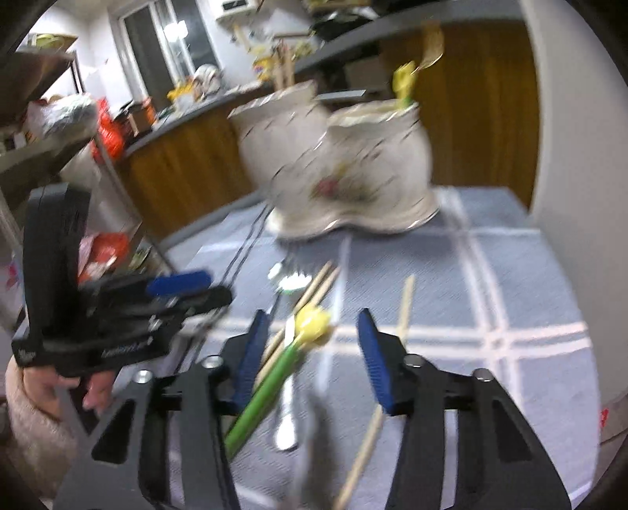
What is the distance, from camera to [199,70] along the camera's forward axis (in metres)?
1.22

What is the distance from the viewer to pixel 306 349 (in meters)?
0.16

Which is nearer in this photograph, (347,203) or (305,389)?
(305,389)

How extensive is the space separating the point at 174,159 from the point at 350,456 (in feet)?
5.30

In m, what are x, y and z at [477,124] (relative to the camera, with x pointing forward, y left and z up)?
(0.308, -0.300, 0.239)

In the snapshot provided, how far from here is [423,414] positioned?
5.2cm

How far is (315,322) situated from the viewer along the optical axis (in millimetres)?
165

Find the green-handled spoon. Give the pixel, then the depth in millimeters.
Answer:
(271, 388), 138 millimeters

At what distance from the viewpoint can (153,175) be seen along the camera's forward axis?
124.3 centimetres

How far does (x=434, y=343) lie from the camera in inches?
5.37

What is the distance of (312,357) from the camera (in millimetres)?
157

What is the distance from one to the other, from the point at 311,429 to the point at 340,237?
0.18 meters

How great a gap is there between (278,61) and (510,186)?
41.2cm

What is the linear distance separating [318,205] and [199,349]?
6.70 inches

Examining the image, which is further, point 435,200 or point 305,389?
point 435,200

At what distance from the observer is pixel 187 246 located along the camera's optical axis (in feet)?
4.90

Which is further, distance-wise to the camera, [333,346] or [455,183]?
[455,183]

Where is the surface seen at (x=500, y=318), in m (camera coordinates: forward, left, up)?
(0.128, -0.133, -0.044)
